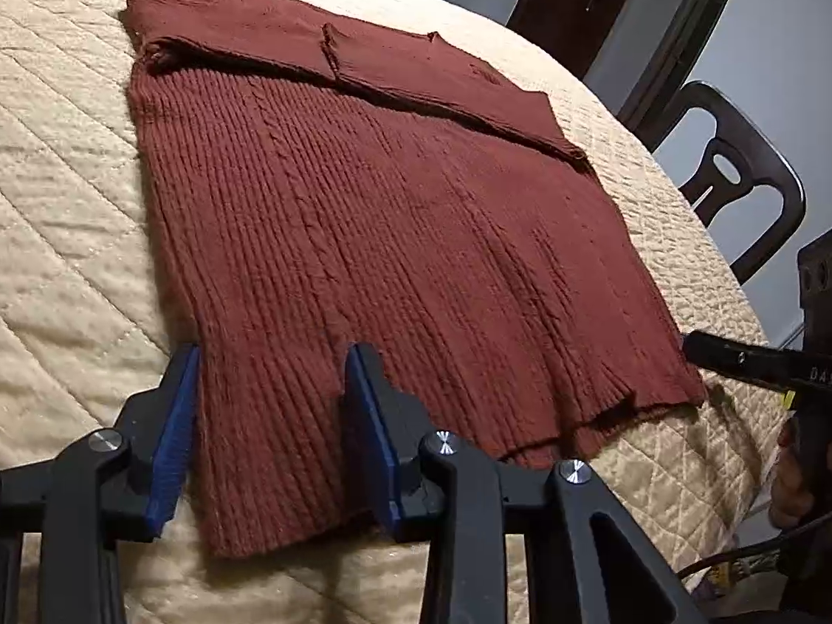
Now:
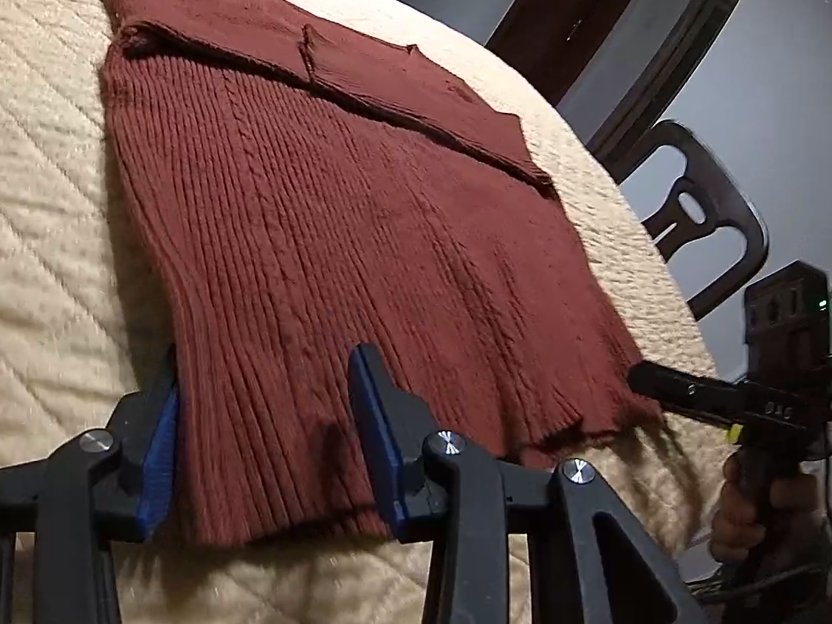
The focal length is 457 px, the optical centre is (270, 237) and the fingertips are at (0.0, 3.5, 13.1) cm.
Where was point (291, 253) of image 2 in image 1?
[333, 252]
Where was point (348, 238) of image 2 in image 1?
[388, 232]
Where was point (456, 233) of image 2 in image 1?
[495, 217]
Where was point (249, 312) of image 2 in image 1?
[295, 313]
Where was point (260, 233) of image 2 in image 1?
[300, 235]
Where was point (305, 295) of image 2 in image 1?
[350, 292]
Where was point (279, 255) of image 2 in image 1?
[321, 254]
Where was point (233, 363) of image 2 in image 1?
[279, 367]
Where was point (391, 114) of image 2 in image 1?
[419, 103]
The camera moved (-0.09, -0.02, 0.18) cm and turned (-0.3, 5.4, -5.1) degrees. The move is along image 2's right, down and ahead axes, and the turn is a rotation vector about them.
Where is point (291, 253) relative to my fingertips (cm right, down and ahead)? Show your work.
In image 1: (333, 252)
Lens distortion: small
Corrected for the turn = (333, 252) rotated by (0.3, -5.4, 5.1) degrees = (288, 253)
Shift in x = 288 - 291 = -3 px, too small to triangulate
Depth: about 16.4 cm
Right of the camera = (x - centre x) * depth / focal length = (291 - 270) * 16.4 / 457 = 0.8 cm
Down from the camera = (y - centre y) * depth / focal length = (253 - 237) * 16.4 / 457 = 0.6 cm
Offset = (right, down, depth) - fingertips = (0.8, 0.6, 16.4) - (0.0, 3.5, 13.1) = (0.8, -2.9, 3.3) cm
Is that point where the fingertips would close? no
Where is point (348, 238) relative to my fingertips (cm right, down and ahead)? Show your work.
In image 1: (388, 232)
Lens distortion: small
Corrected for the turn = (388, 232) rotated by (0.3, -5.4, 5.1) degrees = (343, 238)
Shift in x = 343 - 348 = -5 px, too small to triangulate
Depth: about 18.4 cm
Right of the camera = (x - centre x) * depth / focal length = (348 - 270) * 18.4 / 457 = 3.1 cm
Down from the camera = (y - centre y) * depth / focal length = (238 - 237) * 18.4 / 457 = 0.0 cm
Offset = (right, down, depth) - fingertips = (3.1, 0.0, 18.4) - (0.0, 3.5, 13.1) = (3.1, -3.5, 5.3) cm
Is that point where the fingertips would close? no
